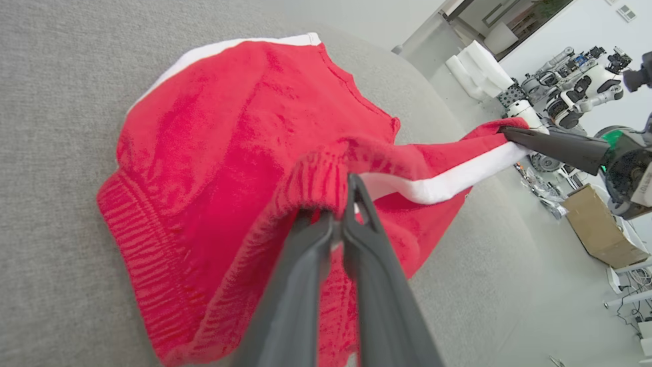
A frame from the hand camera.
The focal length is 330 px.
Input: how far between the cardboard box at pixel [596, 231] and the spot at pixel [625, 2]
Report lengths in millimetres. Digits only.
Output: 2431
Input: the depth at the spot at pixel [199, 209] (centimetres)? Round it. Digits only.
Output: 17
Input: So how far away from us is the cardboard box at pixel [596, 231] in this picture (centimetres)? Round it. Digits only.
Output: 216
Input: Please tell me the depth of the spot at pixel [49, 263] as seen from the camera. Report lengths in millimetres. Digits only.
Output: 128
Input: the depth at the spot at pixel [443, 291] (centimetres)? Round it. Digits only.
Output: 30
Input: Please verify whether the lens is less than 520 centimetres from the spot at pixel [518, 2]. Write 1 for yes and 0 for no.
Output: 1
